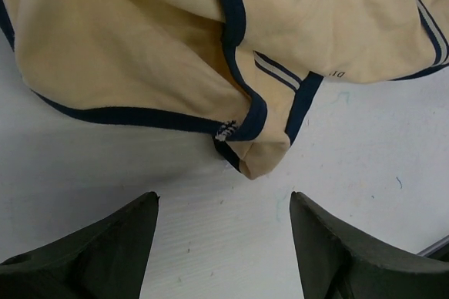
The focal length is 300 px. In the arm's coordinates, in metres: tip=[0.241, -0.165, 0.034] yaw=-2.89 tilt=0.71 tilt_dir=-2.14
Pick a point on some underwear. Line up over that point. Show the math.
Underwear: at (144, 45)
Spot straight below the gripper: (200, 175)
Gap right in the picture ≈ -0.030 m
Gap up in the picture ≈ 0.071 m
Picture right, in the arm's axes = (cos(yaw), sin(yaw)) = (cos(-2.89), sin(-2.89)) = (-0.969, -0.249)
Picture up, in the arm's axes = (-sin(yaw), cos(yaw)) = (0.249, -0.969)
Move = gap right × picture right + gap up × picture up = -0.030 × (-0.969, -0.249) + 0.071 × (0.249, -0.969) = (0.047, -0.061) m
New position = tip + move = (0.241, -0.165) + (0.047, -0.061) = (0.288, -0.226) m
Length of the move = √(0.047² + (-0.061)²) = 0.077 m
Lined up before moving (within 0.02 m)? 0.077 ≥ 0.02, so no
